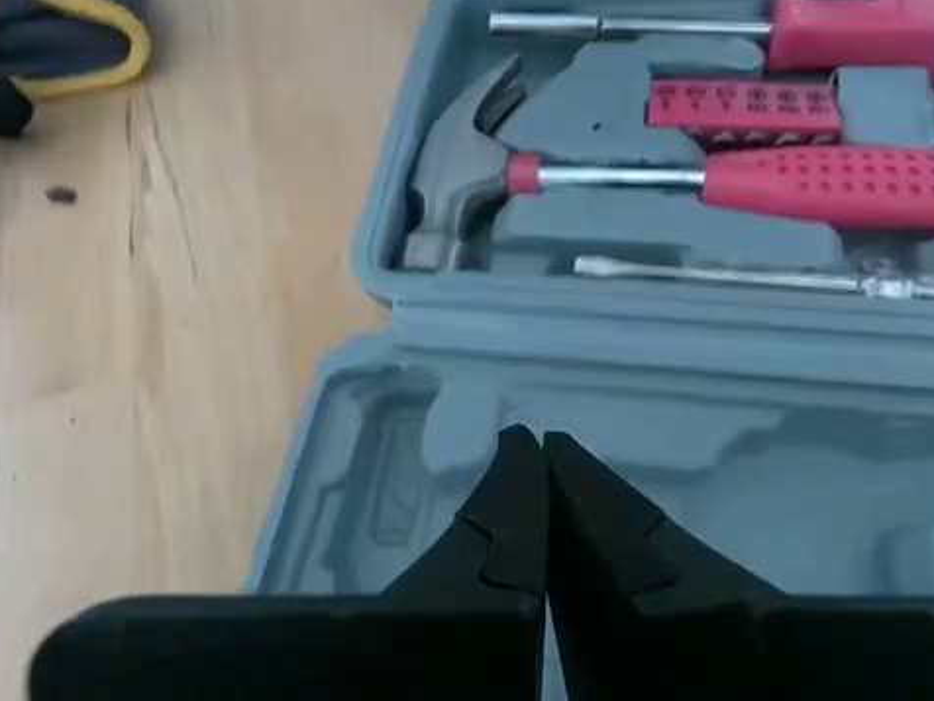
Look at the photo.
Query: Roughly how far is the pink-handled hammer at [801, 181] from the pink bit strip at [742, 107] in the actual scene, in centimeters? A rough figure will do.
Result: Around 3 centimeters
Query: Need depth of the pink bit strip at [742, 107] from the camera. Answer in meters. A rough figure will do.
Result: Around 0.18 meters
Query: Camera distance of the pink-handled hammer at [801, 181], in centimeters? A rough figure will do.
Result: Around 16 centimeters
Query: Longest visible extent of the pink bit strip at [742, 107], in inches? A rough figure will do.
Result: Around 2 inches
